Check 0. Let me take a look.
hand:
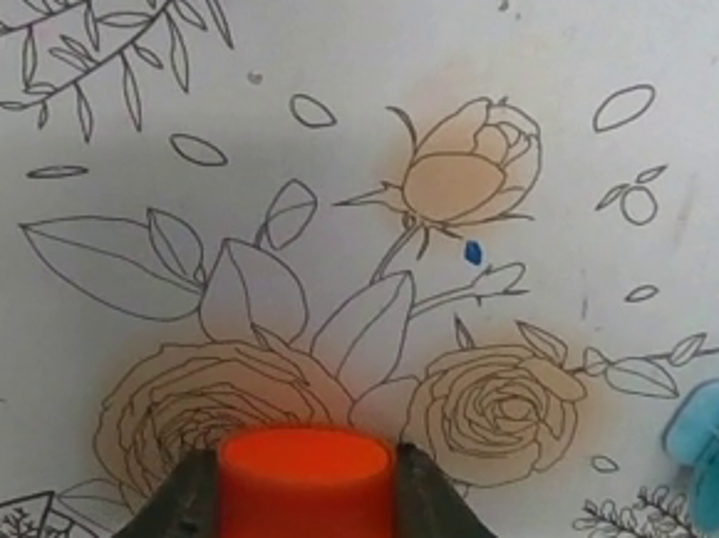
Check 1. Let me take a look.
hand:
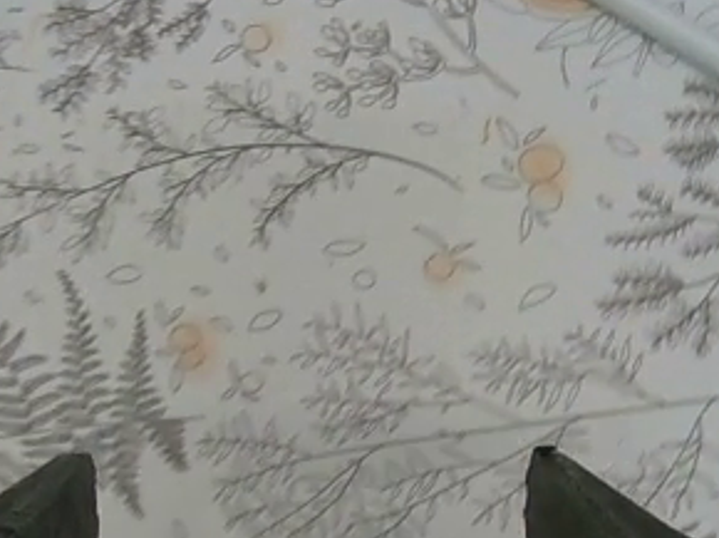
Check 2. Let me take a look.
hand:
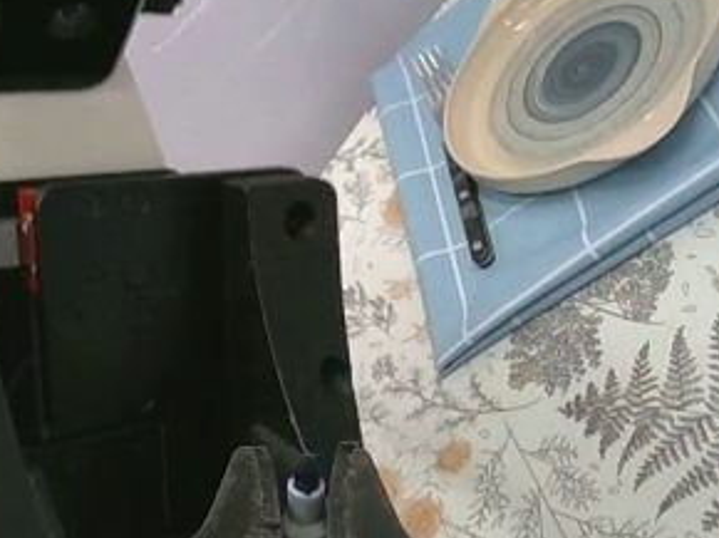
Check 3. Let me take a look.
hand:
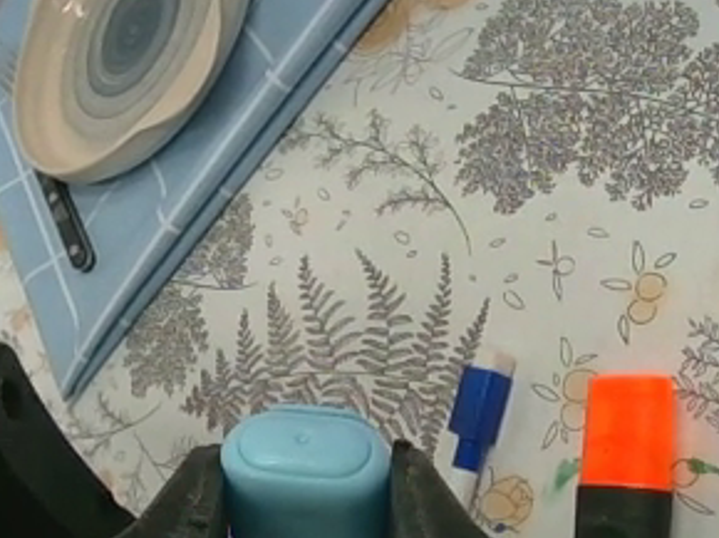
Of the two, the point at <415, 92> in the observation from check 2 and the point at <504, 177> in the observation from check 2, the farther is the point at <415, 92> in the observation from check 2.
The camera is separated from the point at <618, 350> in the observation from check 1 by 11.1 inches.
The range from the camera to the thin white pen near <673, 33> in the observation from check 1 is 11.4 inches.
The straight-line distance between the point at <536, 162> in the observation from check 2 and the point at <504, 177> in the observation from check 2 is 1.0 inches.
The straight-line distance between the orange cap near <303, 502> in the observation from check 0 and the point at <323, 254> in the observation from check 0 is 1.4 inches.
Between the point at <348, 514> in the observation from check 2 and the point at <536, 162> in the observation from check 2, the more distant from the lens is the point at <536, 162> in the observation from check 2.
